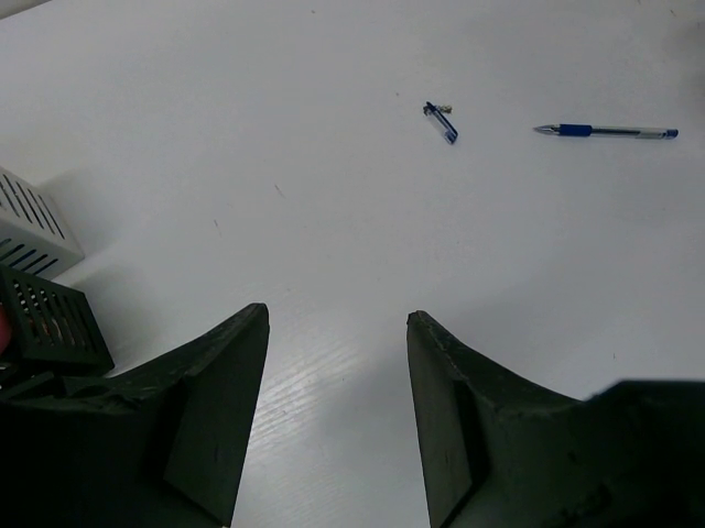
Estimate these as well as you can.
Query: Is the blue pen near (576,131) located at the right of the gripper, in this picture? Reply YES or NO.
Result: YES
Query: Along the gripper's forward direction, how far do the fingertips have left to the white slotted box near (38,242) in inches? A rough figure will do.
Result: about 6 in
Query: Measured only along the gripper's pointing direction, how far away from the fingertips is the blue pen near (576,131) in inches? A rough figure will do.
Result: about 11 in
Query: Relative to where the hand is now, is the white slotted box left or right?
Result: left
